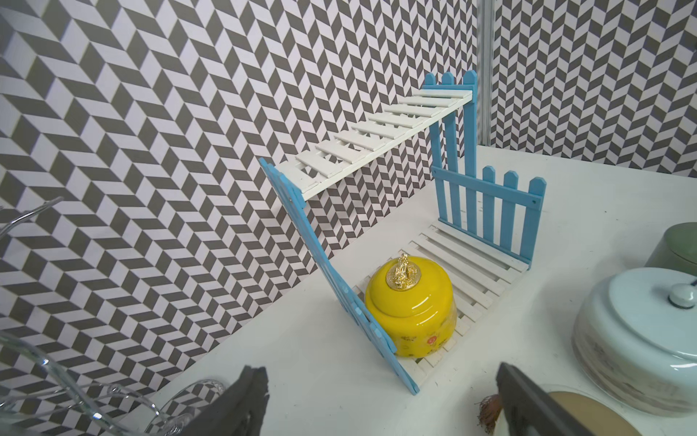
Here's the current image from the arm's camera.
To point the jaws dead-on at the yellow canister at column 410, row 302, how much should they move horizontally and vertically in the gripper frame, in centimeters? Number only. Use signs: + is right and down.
[+5.4, +13.5]
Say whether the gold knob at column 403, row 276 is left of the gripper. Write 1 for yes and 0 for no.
0
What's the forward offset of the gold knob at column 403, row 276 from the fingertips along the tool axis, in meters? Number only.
0.215
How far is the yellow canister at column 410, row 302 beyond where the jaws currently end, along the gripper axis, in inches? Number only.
7.5
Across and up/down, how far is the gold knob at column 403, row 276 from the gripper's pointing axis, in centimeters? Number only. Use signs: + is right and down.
[+4.7, +11.3]
